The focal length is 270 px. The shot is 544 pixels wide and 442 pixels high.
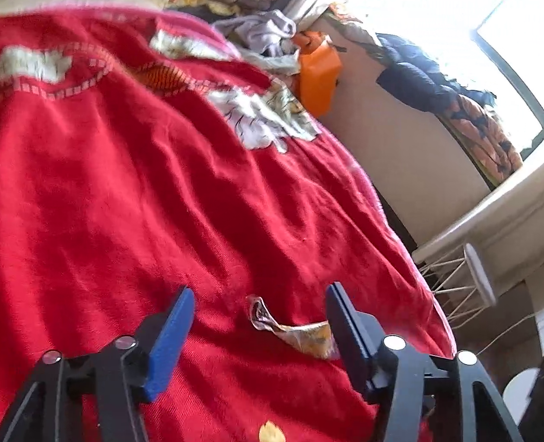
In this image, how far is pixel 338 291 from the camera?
106mm

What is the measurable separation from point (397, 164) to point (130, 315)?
1.491m

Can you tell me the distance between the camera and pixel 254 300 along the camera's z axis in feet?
0.438

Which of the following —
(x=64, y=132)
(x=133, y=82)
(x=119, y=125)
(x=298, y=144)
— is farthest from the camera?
(x=298, y=144)

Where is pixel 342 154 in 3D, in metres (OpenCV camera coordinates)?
(0.087, -0.082, 0.314)

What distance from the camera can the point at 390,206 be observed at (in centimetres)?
143.3

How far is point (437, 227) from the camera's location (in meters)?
1.264

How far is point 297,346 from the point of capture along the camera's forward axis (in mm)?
136

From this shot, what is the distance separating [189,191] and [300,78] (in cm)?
120.9

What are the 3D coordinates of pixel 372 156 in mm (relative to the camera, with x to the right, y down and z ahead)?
(577, -368, 1415)

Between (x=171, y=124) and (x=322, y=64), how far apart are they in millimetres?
1198

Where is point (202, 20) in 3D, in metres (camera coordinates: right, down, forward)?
(-0.337, -1.039, 1.047)

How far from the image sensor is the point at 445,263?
99.4 cm

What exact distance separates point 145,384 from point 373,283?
18.2 centimetres

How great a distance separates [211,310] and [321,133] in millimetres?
268

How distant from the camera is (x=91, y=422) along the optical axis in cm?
6.3

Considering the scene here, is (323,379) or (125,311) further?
(323,379)

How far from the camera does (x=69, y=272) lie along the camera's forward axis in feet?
0.302

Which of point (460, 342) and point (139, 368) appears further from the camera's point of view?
point (460, 342)

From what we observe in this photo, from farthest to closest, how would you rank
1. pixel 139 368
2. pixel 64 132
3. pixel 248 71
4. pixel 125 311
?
pixel 248 71 > pixel 64 132 > pixel 125 311 > pixel 139 368

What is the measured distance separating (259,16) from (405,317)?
1.359m

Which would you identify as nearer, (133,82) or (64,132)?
(64,132)

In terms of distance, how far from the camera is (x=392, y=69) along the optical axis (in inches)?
44.95
